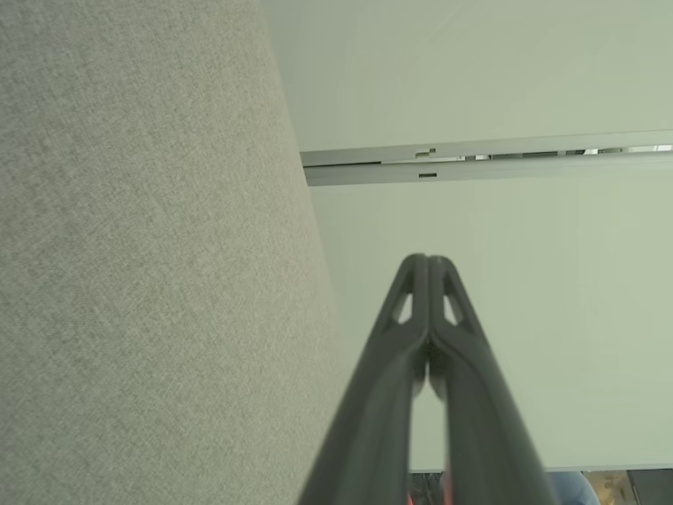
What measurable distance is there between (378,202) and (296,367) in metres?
0.523

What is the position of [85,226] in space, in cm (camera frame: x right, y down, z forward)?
(-10.2, -1.1, 19.3)

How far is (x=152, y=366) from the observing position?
0.756ft

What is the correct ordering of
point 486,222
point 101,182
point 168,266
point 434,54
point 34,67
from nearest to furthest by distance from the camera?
1. point 34,67
2. point 101,182
3. point 168,266
4. point 434,54
5. point 486,222

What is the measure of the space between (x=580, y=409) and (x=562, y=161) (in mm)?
669

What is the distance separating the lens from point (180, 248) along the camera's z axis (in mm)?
249

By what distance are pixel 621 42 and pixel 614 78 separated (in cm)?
5.5

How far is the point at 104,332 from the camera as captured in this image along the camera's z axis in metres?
0.203

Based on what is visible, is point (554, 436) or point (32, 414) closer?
point (32, 414)

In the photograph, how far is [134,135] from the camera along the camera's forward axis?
21.9cm

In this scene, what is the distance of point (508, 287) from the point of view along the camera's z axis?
2.937ft

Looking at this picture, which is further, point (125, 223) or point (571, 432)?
point (571, 432)

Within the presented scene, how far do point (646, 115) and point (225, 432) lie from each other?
2.563 ft

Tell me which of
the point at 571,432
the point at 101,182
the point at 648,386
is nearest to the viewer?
the point at 101,182

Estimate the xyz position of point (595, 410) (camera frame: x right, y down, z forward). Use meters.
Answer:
(0.654, 0.406, 0.997)

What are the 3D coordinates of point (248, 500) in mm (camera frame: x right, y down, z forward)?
(-61, 174, 315)

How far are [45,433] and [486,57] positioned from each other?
72.9 cm

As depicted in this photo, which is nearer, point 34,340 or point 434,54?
point 34,340

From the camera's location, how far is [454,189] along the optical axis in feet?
2.667

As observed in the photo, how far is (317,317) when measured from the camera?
1.545 ft

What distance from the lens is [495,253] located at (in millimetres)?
860

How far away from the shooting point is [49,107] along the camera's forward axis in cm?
17.8

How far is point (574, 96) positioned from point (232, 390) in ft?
2.302
